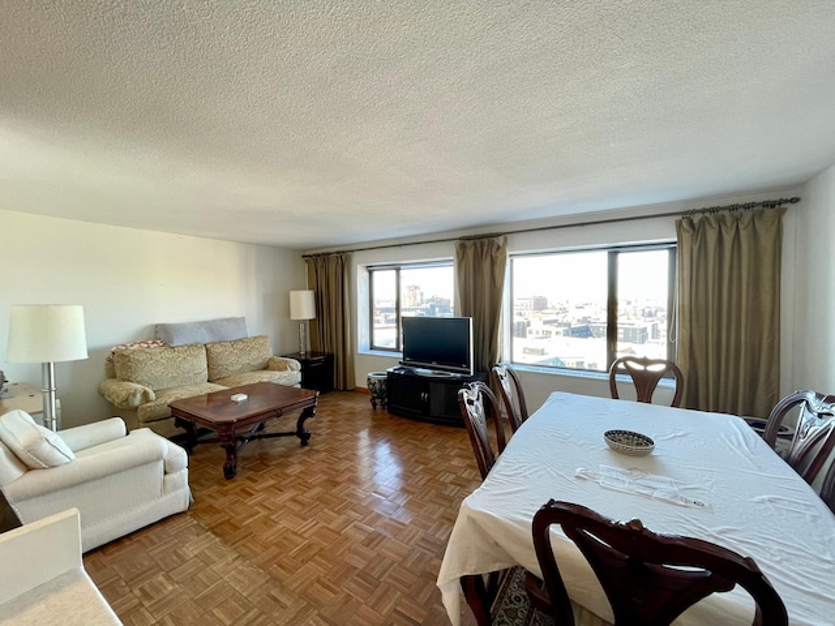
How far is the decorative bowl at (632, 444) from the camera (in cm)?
151.4
